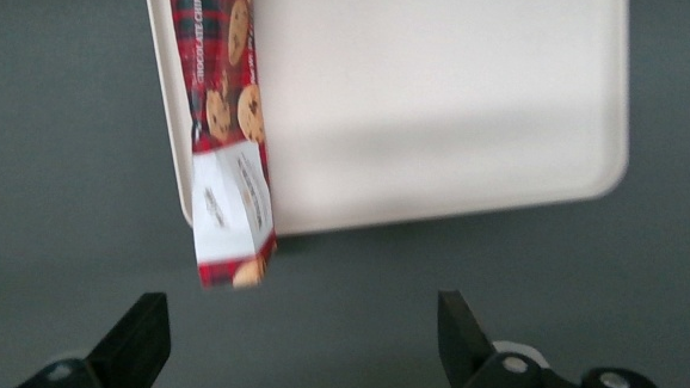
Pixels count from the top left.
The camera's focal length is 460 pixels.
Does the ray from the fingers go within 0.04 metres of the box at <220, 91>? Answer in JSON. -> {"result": false}
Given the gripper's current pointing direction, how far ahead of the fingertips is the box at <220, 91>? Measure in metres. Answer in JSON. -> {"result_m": 0.127}
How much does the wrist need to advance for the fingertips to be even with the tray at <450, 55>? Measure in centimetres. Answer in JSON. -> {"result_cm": 22.3}
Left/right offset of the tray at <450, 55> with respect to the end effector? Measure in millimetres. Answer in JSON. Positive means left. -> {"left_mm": -106}
